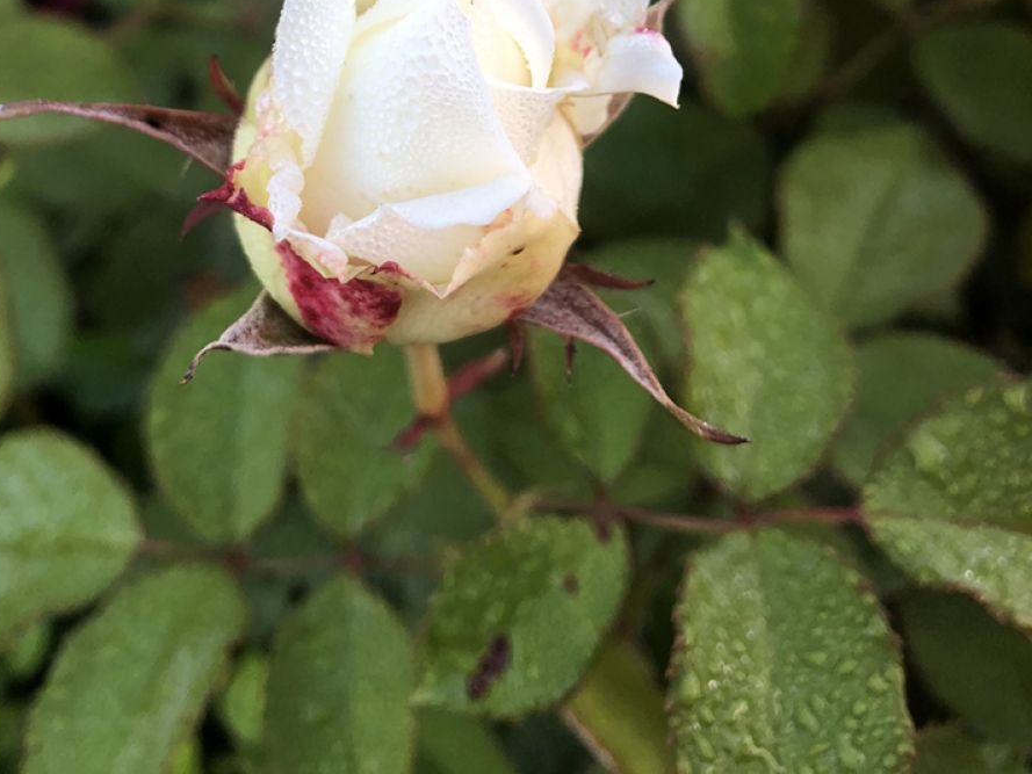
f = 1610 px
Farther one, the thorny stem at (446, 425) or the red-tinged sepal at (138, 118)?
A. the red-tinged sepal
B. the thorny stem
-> B.
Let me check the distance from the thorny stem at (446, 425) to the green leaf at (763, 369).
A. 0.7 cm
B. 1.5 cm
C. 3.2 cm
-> C.
